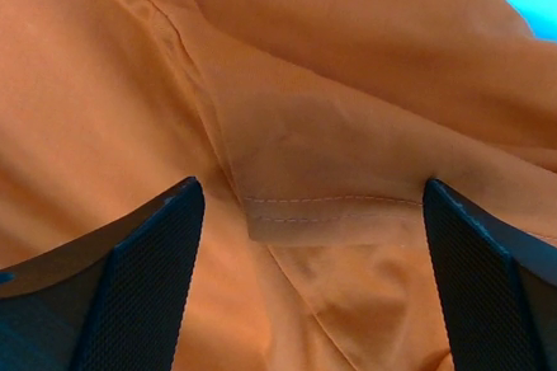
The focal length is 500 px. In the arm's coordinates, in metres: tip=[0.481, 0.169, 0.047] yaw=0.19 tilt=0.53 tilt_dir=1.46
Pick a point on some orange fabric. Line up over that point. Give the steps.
Orange fabric: pixel (155, 5)
Spot straight below the gripper: (309, 189)
Gap right in the picture ~ -0.041 m
Gap up in the picture ~ 0.053 m
Picture right, in the arm's axes = (cos(yaw), sin(yaw)) = (cos(0.19), sin(0.19)) = (0.982, 0.189)
Picture up, in the arm's axes = (-sin(yaw), cos(yaw)) = (-0.189, 0.982)
Move = gap right * picture right + gap up * picture up = -0.041 * (0.982, 0.189) + 0.053 * (-0.189, 0.982) = (-0.050, 0.044) m
Goal = tip + move = (0.481, 0.169) + (-0.050, 0.044) = (0.431, 0.213) m
Distance to move = sqrt((-0.050)**2 + 0.044**2) = 0.067 m
Lined up before moving (within 0.02 m)? 0.067 >= 0.02, so no
